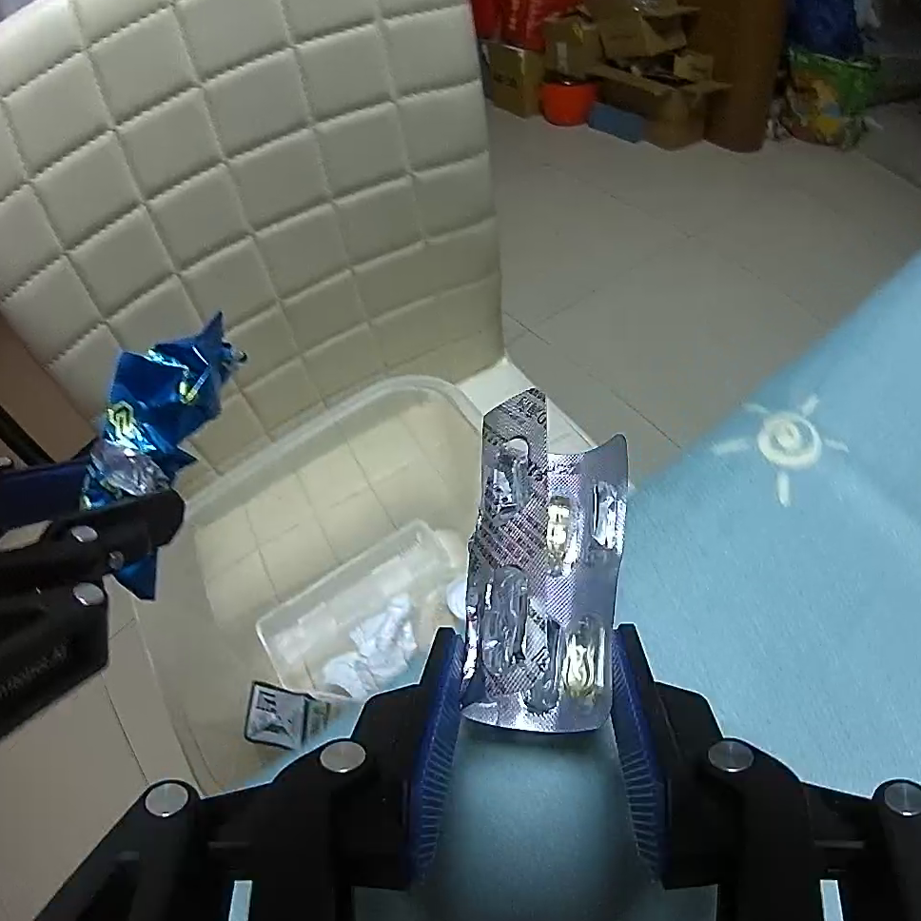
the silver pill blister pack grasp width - 1.4 in.
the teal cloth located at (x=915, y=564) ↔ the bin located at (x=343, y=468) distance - 14.7 in.
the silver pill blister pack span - 2.6 in.
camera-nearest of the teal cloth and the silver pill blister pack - The silver pill blister pack.
